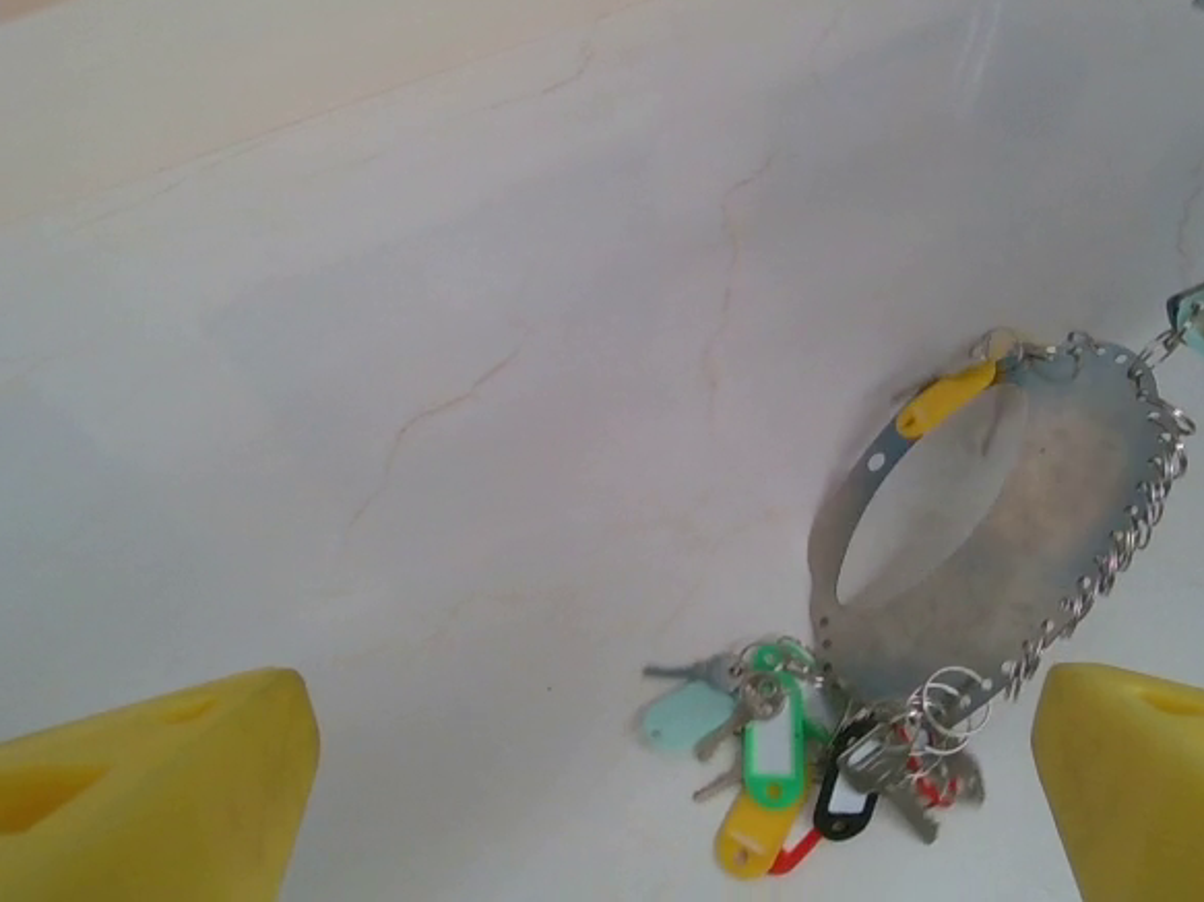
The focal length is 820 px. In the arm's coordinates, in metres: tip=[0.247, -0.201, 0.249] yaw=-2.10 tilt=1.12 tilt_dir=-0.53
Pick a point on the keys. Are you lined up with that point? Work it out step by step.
Keys: pixel (773, 750)
Where the gripper would land, going straight down: below the image
Gap right in the image ~ 0.035 m
Gap up in the image ~ 0.057 m
Image right, in the arm's axes = (cos(yaw), sin(yaw)) = (cos(-2.10), sin(-2.10)) = (-0.505, -0.863)
Image up, in the arm's axes = (-sin(yaw), cos(yaw)) = (0.863, -0.505)
Move = gap right * image right + gap up * image up = 0.035 * (-0.505, -0.863) + 0.057 * (0.863, -0.505) = (0.032, -0.059) m
New position = tip + move = (0.247, -0.201) + (0.032, -0.059) = (0.279, -0.260) m
Distance to move = sqrt(0.032**2 + (-0.059)**2) = 0.067 m
Lined up (within 0.02 m)? 0.067 >= 0.02, so no
